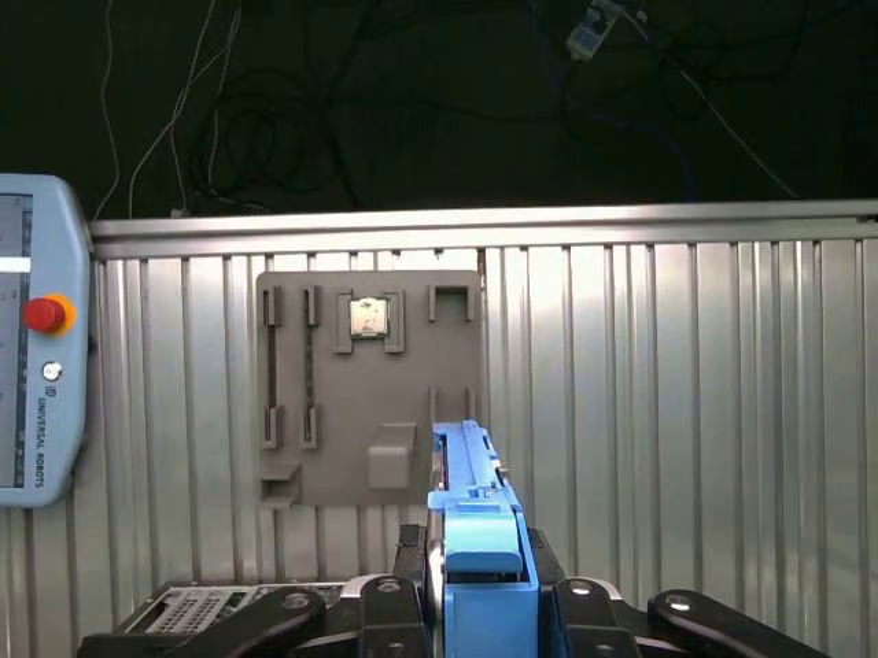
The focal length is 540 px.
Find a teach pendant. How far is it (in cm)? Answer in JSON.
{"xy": [41, 357], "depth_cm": 47.5}
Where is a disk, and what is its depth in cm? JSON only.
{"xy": [469, 468], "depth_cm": 18.3}
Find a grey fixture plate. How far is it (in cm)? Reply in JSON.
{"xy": [372, 398], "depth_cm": 50.3}
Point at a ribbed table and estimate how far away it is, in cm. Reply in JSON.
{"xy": [686, 413], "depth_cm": 51.3}
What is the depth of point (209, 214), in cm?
134.0
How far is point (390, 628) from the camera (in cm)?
9.2
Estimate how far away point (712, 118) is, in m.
1.340
